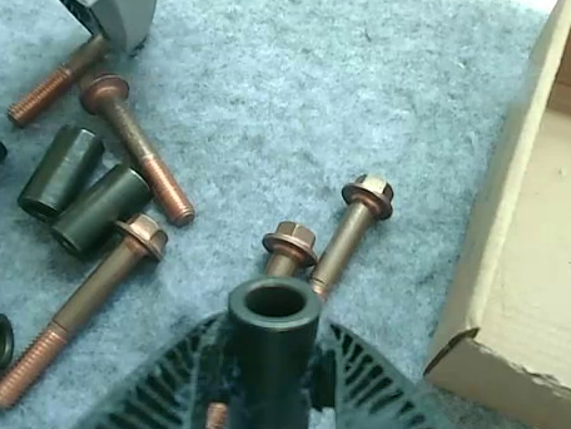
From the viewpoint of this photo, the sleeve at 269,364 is 11 centimeters away.
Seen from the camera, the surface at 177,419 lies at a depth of 9 centimeters.
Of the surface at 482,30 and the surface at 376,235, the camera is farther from the surface at 482,30.
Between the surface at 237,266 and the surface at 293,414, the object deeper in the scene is the surface at 237,266.
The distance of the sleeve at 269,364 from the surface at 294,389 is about 1 centimeter.
